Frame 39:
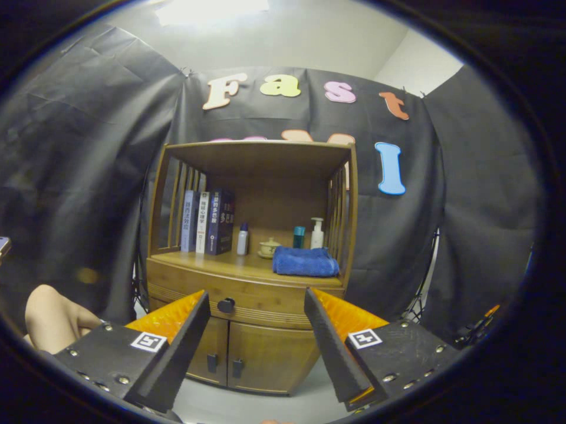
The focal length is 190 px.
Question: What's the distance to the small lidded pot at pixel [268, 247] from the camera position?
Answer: 26.8 inches

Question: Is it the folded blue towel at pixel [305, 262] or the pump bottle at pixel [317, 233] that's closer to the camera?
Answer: the folded blue towel

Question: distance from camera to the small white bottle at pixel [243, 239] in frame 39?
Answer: 27.9 inches

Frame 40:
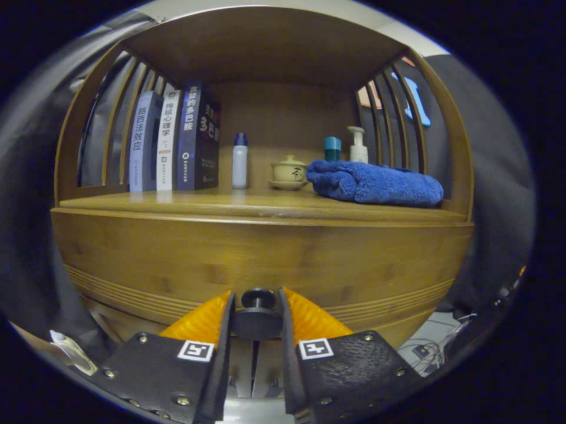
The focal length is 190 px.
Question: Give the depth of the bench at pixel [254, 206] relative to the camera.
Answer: 5.6 inches

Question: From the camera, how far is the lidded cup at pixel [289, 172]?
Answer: 15.1 inches

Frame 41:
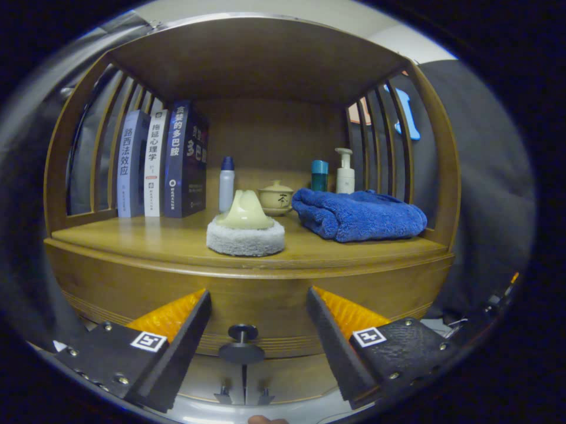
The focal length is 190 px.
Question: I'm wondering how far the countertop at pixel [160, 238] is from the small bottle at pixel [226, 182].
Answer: 9.1 inches

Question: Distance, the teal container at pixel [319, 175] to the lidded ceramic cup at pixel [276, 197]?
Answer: 4.7 inches

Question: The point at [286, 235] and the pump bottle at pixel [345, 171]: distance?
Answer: 11.2 inches

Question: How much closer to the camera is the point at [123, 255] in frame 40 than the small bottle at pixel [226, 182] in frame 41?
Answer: 10.2 inches

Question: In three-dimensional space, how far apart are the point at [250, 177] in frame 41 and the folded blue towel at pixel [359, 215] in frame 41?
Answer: 13.5 inches

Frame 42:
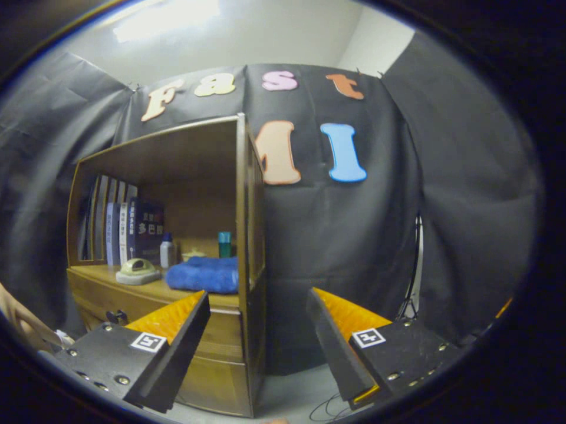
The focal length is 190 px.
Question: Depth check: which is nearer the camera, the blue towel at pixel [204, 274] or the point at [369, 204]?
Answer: the blue towel at pixel [204, 274]

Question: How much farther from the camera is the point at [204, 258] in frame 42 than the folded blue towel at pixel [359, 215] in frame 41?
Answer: 9.7 inches

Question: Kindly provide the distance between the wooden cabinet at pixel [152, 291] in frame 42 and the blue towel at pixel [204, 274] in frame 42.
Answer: 5.0 inches

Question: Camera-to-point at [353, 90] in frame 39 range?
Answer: 35.3 inches

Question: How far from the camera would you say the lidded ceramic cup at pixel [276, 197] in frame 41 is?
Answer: 15.4 inches

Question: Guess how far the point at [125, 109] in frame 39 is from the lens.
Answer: 21.5 inches

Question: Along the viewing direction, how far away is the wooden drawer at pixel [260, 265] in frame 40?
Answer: 5.5 inches

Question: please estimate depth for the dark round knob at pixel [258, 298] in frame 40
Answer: 5.2 inches

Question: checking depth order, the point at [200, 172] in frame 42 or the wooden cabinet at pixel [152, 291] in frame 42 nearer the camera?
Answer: the wooden cabinet at pixel [152, 291] in frame 42

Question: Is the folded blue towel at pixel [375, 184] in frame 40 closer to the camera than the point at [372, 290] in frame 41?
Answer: no

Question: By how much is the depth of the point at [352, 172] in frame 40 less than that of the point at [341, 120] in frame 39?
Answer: 26.3 inches

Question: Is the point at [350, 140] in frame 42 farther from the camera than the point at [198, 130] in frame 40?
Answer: yes

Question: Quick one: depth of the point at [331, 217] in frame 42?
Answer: 28.0 inches

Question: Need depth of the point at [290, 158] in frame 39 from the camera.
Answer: 23.1 inches

